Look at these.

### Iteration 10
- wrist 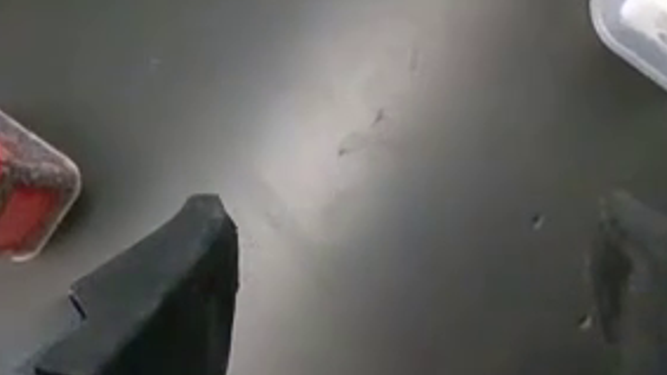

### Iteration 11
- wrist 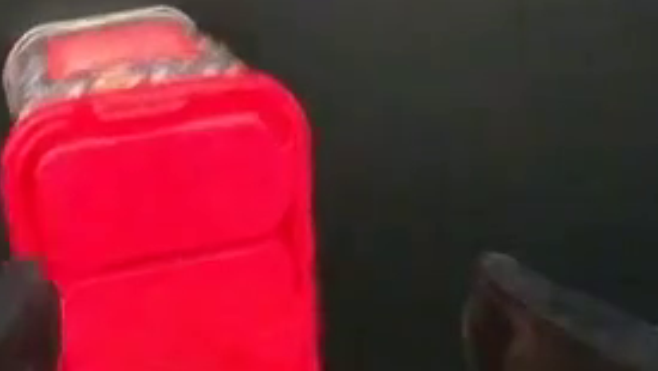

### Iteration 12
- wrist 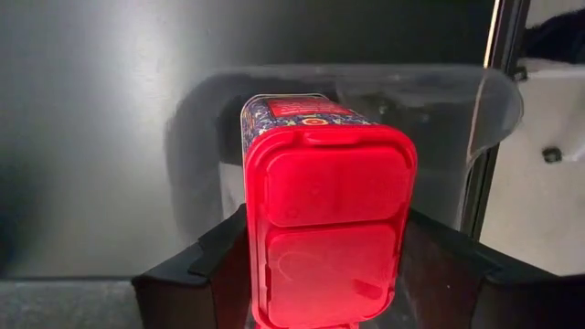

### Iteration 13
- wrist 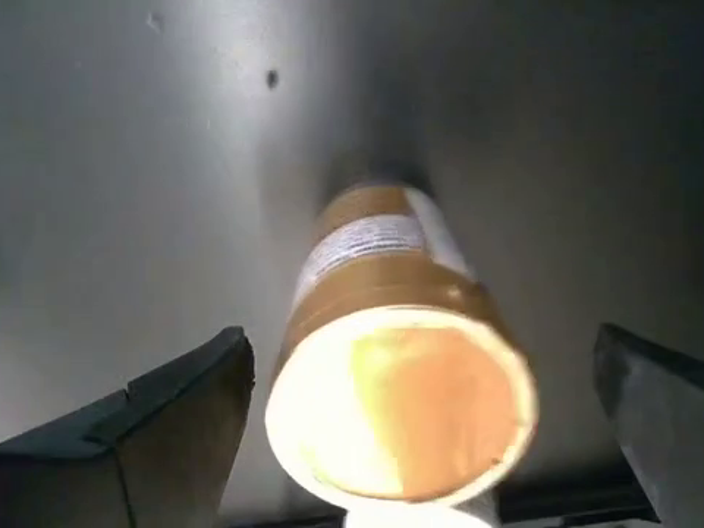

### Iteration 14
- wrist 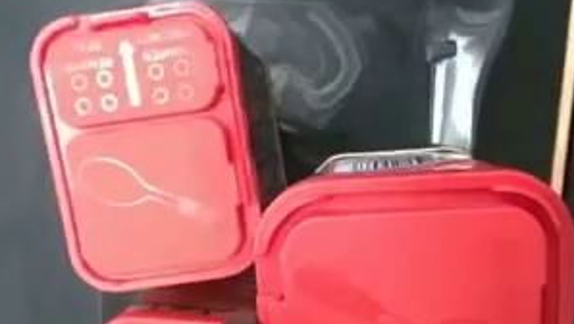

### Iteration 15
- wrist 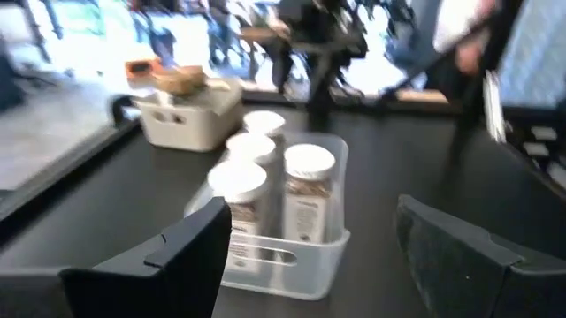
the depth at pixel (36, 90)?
Around 301.5 centimetres.
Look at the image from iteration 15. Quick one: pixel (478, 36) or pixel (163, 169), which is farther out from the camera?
Pixel (478, 36).
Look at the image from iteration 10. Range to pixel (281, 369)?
Around 33.4 centimetres.
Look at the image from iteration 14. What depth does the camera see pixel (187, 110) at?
Around 15.6 centimetres.
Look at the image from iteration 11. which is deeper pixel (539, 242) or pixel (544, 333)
Pixel (539, 242).
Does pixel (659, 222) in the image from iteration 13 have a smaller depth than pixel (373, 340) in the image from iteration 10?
Yes.
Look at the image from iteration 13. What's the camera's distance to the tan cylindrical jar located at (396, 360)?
Around 10.1 centimetres.
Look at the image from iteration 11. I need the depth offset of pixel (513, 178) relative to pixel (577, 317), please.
Around 15.9 centimetres.
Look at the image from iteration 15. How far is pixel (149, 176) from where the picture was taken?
Around 46.6 centimetres.
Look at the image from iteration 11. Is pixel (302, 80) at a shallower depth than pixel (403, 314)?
Yes.
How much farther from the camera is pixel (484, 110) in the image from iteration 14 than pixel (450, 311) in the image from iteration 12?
16.1 centimetres.
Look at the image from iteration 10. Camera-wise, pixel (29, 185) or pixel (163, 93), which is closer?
Pixel (29, 185).
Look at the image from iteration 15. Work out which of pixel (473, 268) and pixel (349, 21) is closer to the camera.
Pixel (473, 268).
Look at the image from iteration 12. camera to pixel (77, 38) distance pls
Around 15.8 centimetres.
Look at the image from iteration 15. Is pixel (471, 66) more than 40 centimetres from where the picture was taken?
Yes.
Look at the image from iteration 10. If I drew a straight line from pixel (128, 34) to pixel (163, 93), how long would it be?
Around 3.4 centimetres.
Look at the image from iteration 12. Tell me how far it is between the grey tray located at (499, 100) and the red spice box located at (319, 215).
Around 19.8 centimetres.
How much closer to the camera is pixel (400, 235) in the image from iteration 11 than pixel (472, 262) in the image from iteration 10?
8.9 centimetres.
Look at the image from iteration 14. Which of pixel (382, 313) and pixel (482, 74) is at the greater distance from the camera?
Pixel (482, 74).
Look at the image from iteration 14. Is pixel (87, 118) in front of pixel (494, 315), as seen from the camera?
No.
